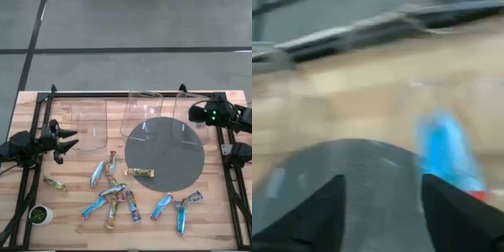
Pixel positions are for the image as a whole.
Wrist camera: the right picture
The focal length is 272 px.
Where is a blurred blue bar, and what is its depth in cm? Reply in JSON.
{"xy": [448, 153], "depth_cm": 25.8}
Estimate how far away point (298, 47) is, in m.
0.374
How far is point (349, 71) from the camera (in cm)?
34.4
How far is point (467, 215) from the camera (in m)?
0.070
